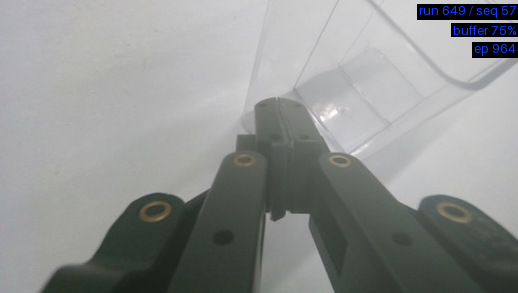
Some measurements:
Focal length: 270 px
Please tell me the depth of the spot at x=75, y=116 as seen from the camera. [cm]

13.7

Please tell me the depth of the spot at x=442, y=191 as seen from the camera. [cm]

15.9

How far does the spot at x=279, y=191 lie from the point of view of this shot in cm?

9.0

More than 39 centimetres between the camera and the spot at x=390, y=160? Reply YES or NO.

NO.

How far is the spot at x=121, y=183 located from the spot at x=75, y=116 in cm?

4.6

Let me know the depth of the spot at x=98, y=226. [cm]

11.9

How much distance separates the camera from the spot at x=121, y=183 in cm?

12.8

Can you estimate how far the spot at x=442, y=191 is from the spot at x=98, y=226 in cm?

18.8

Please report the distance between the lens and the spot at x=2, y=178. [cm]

11.9

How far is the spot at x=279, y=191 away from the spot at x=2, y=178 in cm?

12.6

